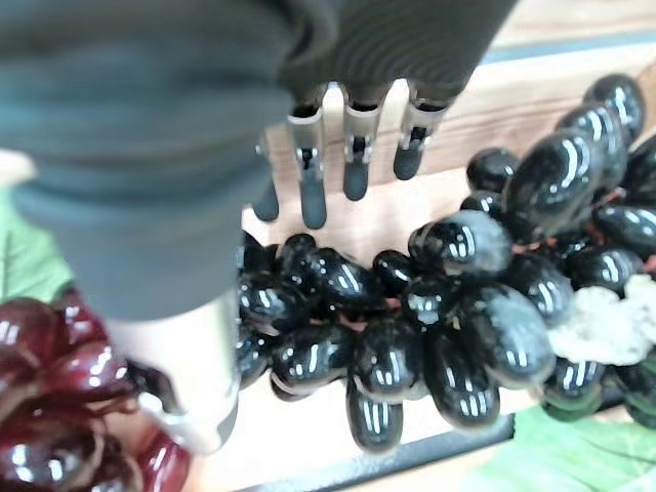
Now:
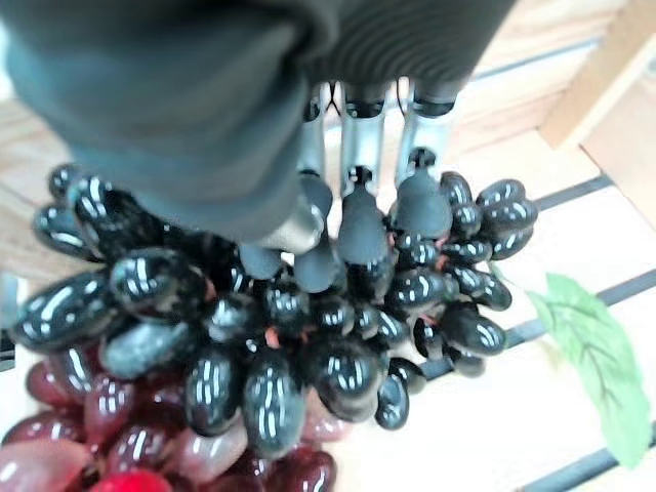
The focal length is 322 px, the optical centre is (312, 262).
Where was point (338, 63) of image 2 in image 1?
on the gripper
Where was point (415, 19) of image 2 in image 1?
on the gripper
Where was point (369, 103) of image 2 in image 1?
on the gripper
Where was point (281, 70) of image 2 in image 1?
on the gripper
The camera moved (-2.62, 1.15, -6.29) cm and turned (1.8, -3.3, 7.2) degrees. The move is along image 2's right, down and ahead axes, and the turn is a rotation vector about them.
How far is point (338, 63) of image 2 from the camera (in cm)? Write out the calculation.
In image 1: it moves with the camera, so can't triangulate
Depth ≈ 6.4 cm
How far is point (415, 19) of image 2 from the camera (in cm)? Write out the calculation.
In image 1: it moves with the camera, so can't triangulate
Depth ≈ 5.7 cm
